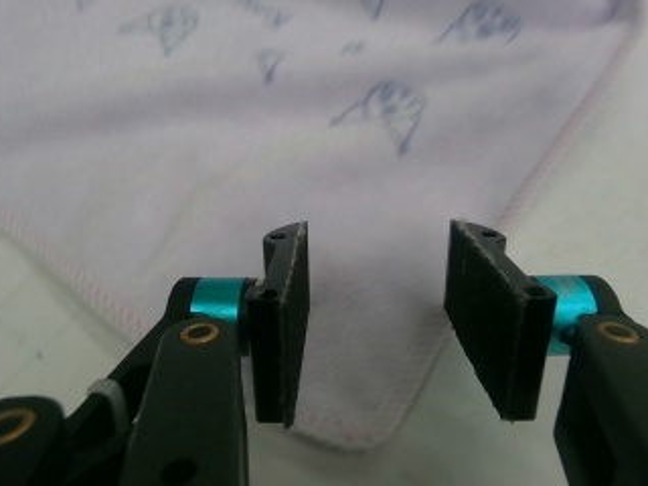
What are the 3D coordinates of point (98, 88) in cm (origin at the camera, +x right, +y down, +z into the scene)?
(-8.0, -5.5, 15.7)

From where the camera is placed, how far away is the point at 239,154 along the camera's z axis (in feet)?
0.454

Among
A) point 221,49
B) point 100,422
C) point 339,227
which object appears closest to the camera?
point 100,422

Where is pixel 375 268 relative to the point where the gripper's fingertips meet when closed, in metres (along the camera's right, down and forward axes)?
(0.002, -0.002, 0.004)

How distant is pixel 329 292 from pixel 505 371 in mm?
50

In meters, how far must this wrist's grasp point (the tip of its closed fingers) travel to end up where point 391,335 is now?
0.016

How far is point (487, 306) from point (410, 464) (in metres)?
0.041

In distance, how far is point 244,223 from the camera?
0.389ft

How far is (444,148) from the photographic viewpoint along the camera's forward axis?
0.136 meters

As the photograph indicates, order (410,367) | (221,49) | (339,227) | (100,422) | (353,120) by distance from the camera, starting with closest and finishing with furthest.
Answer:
(100,422)
(410,367)
(339,227)
(353,120)
(221,49)

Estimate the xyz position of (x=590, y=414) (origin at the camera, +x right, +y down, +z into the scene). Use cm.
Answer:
(3.8, 2.4, 6.1)

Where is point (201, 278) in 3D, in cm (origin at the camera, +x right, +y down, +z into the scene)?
(-2.3, 0.7, 8.5)

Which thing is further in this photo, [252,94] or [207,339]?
[252,94]

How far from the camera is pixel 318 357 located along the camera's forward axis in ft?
0.346

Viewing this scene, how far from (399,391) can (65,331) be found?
0.084 m

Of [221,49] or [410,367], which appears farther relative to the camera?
[221,49]

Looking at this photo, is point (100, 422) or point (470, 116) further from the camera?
point (470, 116)

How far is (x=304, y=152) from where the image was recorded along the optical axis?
5.43 inches

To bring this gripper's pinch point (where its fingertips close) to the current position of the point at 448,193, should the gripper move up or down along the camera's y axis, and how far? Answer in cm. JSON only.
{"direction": "up", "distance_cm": 2.3}

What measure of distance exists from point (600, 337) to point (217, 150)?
0.115 m

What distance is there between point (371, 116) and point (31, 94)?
0.121 meters

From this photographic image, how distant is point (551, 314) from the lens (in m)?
0.066

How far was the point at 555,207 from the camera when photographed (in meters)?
0.124

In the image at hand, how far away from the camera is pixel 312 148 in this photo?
13.8 cm

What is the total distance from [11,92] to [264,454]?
154 mm

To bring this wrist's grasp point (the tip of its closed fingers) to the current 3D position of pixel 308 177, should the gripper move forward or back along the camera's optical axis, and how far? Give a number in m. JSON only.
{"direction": "forward", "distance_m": 0.021}

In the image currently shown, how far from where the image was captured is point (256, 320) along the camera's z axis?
0.234 feet
